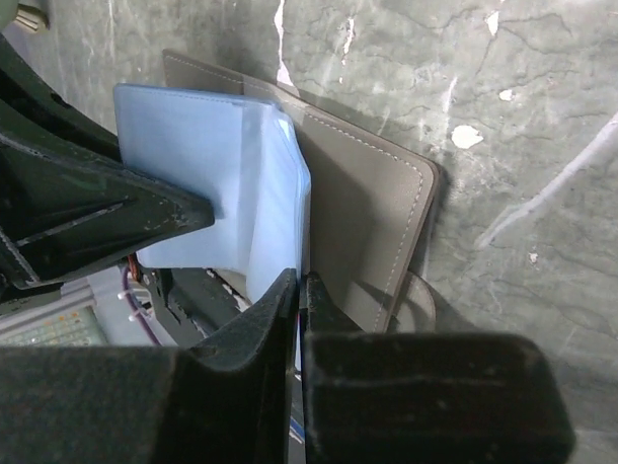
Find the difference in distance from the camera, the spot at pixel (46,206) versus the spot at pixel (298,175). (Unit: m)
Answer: 0.024 metres
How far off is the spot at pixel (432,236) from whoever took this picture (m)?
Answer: 0.130 metres
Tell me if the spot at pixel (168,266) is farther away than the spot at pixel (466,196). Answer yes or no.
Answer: Yes
